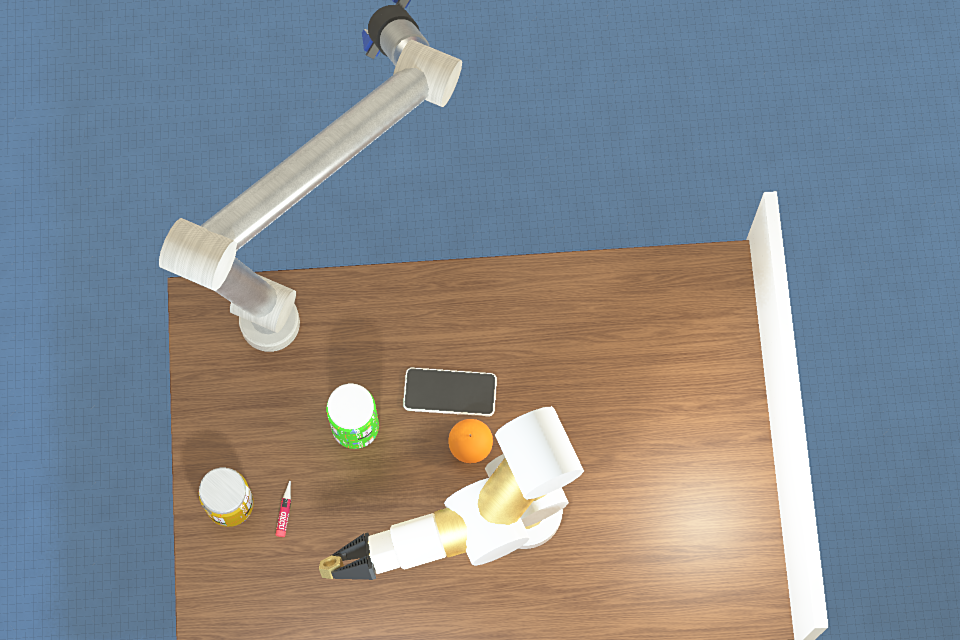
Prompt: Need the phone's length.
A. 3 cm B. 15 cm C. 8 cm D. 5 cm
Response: B.

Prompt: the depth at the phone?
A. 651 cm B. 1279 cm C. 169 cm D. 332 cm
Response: D.

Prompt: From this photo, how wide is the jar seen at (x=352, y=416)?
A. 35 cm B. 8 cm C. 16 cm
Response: B.

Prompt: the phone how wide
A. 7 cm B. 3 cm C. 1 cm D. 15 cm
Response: A.

